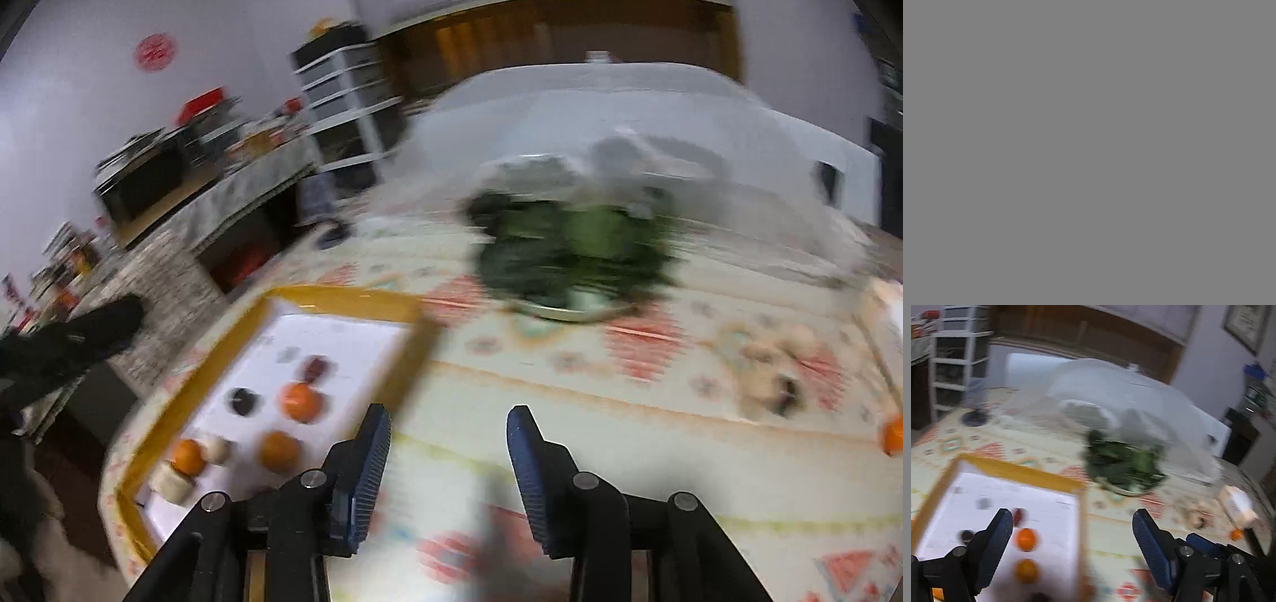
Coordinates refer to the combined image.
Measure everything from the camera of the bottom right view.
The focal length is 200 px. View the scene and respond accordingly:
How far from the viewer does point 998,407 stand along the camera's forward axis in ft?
1.67

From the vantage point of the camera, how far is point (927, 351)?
2.852 ft

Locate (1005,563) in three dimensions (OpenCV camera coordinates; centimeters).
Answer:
(-11.3, 14.5, 20.7)

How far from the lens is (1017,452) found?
1.287 ft

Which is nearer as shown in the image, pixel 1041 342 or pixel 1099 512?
pixel 1099 512

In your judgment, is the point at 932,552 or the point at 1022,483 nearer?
the point at 932,552

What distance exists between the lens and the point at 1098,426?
1.814 ft

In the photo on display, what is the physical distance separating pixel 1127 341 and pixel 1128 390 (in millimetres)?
1017

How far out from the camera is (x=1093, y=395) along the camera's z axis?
57.4 cm

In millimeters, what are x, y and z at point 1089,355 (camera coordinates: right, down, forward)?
(-18, -769, 1387)

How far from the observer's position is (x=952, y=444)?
337 millimetres

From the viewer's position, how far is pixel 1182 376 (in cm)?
135.8

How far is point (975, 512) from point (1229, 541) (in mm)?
582

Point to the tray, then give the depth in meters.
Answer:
(1025, 471), 0.310 meters

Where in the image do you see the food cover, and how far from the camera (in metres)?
(1123, 391), 0.579 metres

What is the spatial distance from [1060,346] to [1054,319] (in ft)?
0.77

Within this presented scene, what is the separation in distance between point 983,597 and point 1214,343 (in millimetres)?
1852

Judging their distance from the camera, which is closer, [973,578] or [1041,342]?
[973,578]

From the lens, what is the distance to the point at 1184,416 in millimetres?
560
